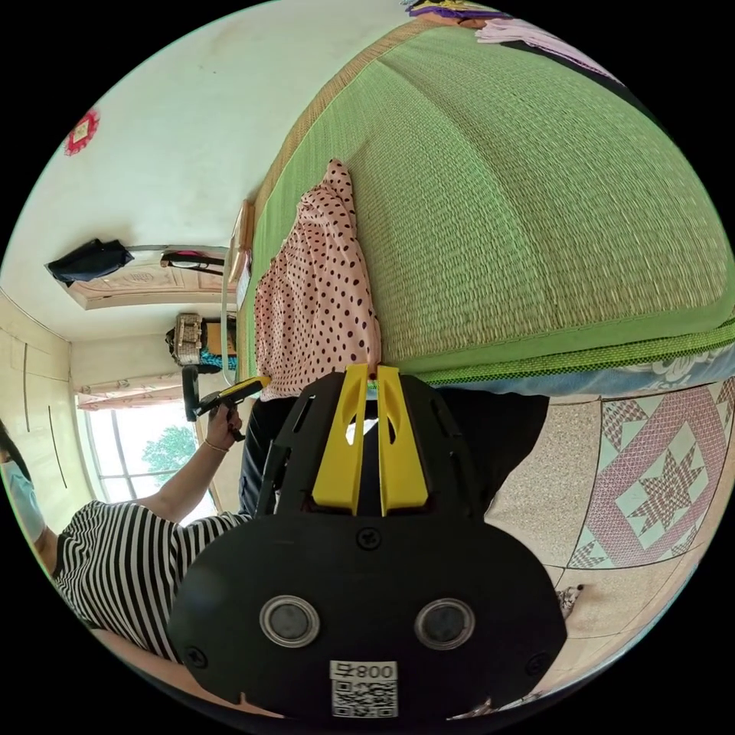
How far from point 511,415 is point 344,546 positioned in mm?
216

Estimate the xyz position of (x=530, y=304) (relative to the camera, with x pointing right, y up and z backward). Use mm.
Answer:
(91, 39, -99)

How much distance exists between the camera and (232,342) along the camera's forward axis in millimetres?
2162

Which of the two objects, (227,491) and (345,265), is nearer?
(345,265)

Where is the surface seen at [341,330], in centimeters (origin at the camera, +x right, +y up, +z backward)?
(-3.1, 4.5, -21.9)

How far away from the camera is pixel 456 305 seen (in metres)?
0.139

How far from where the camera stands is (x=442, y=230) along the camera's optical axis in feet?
0.462

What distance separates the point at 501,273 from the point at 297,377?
0.291 meters

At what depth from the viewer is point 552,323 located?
90 mm

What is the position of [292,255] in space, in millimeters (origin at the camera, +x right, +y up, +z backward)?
(-148, 222, -353)

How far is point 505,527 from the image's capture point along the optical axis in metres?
0.547

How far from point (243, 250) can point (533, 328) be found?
1041 millimetres

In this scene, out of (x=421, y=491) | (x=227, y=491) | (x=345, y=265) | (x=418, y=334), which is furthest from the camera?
(x=227, y=491)

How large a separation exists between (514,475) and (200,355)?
9.135 feet

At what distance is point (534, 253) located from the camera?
9.1cm

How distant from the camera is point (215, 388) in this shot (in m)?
2.440

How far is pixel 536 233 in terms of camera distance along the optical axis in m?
0.088

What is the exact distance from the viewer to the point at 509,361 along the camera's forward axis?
0.374 feet

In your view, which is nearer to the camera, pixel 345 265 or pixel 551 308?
pixel 551 308

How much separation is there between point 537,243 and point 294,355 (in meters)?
0.336

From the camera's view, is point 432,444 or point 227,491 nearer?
point 432,444

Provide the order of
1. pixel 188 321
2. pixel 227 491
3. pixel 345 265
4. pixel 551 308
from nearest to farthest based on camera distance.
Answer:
pixel 551 308, pixel 345 265, pixel 188 321, pixel 227 491

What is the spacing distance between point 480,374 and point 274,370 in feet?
1.338
